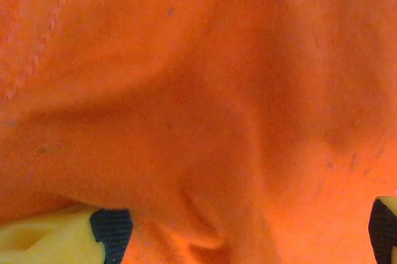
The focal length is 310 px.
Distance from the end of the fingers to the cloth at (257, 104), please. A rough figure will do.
About 3 cm straight-line.
